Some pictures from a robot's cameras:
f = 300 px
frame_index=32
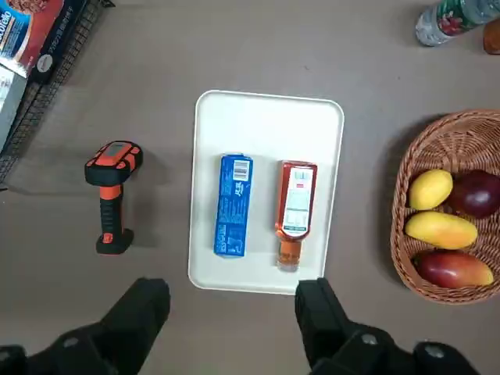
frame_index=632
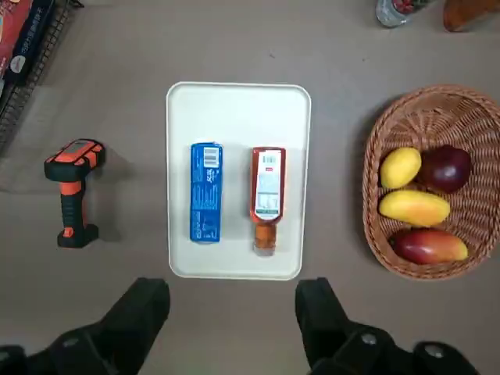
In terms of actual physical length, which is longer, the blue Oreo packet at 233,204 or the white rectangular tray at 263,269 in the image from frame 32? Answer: the white rectangular tray
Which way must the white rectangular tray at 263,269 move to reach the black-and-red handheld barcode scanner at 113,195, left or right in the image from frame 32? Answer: left
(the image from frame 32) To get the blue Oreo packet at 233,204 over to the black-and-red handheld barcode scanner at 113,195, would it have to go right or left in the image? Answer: left
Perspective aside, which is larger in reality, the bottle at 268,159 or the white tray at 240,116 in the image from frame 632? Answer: the white tray
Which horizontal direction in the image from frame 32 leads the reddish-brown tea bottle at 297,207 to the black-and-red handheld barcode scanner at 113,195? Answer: left
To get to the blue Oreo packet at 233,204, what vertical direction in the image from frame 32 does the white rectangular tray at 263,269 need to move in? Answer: up
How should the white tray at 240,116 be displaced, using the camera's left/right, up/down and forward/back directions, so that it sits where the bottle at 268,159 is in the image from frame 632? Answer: right 50mm, down 85mm, back 46mm
